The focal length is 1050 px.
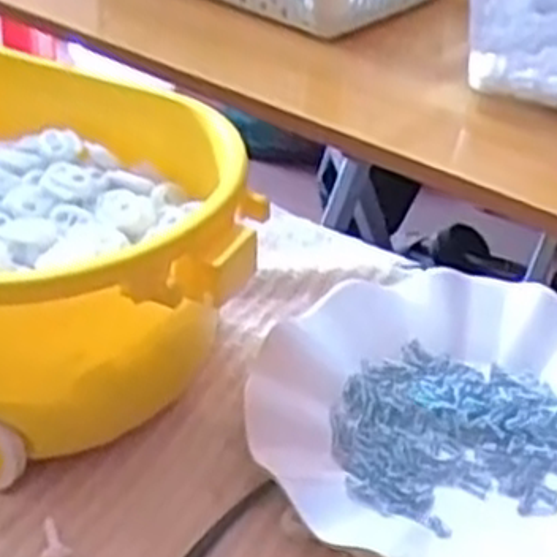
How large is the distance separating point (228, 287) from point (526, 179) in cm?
32.4

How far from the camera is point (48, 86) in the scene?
488 mm

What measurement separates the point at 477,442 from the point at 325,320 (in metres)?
0.090

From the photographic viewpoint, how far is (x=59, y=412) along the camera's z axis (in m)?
0.391

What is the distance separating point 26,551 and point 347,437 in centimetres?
13.2

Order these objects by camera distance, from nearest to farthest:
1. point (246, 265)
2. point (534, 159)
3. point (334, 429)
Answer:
1. point (246, 265)
2. point (334, 429)
3. point (534, 159)

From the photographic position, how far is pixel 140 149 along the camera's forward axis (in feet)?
1.595

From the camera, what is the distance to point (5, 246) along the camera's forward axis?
0.427m

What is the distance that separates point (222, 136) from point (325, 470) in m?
0.147

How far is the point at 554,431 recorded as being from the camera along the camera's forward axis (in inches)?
17.28

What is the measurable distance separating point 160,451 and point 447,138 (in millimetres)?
347

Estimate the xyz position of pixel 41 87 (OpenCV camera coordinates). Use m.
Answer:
(-0.107, -0.087, 0.489)

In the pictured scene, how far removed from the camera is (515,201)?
631 mm

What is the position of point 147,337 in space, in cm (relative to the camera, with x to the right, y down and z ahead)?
(-4.7, 2.2, 38.5)

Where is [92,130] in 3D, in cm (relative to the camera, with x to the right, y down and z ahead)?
(-8.6, -6.9, 49.4)

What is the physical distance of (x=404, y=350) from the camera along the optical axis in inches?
18.81

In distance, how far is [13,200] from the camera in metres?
0.451

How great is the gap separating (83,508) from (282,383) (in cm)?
9.4

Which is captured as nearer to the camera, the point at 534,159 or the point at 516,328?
the point at 516,328

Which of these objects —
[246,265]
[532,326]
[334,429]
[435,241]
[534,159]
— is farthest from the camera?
[435,241]

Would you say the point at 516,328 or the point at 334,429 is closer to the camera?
the point at 334,429

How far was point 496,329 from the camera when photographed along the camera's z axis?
48.6 cm
